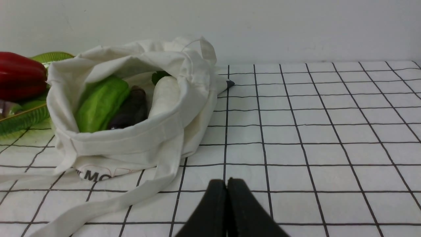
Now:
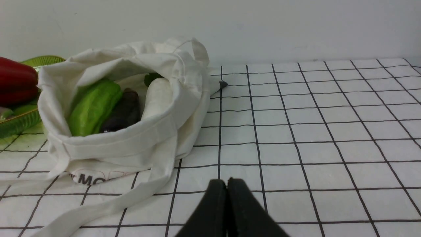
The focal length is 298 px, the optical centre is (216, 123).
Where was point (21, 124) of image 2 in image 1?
[29, 119]
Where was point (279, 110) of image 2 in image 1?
[286, 110]
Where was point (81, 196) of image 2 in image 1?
[87, 192]
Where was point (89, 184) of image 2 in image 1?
[95, 180]
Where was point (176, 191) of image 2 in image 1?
[181, 190]
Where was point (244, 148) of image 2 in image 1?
[250, 148]
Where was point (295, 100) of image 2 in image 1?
[302, 101]
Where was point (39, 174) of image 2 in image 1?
[46, 169]
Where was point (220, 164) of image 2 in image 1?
[226, 163]
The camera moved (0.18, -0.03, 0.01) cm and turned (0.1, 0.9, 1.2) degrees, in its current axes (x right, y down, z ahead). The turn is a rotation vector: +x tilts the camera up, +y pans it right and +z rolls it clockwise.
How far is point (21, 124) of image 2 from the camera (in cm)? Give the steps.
In image 1: (29, 119)
Lens distortion: small
Without the rotation = (29, 119) rotated by (-0.1, -0.9, -1.2) degrees = (22, 123)
Disparity in x = 22 - 21 = 1 px, too small to triangulate
Depth by eye ≈ 40.2 cm
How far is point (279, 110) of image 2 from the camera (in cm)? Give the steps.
In image 1: (286, 110)
Lens distortion: small
Without the rotation = (286, 110) rotated by (-0.1, -0.9, -1.2) degrees = (281, 109)
Disparity in x = 281 - 279 = 2 px, too small to triangulate
Depth by eye ≈ 44.5 cm
